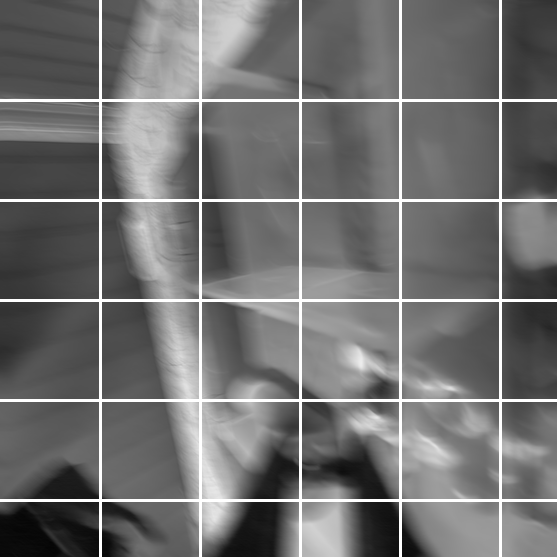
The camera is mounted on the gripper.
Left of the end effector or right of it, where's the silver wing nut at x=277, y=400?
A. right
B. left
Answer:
B
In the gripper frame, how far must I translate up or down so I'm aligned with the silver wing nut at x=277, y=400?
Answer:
Up 17 mm.
